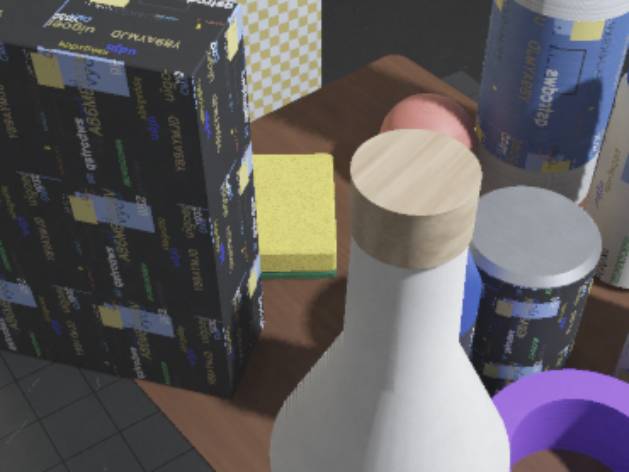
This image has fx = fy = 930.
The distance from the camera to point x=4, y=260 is 495 millimeters.
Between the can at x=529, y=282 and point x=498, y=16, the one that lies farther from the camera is point x=498, y=16.
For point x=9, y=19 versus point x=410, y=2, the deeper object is point x=410, y=2.
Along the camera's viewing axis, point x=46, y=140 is 423 millimeters out.
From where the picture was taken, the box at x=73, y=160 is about 427 millimeters away.
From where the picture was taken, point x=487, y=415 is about 271 millimeters away.
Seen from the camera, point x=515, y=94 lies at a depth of 575 millimeters.
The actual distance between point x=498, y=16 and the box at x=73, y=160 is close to 275 millimeters.
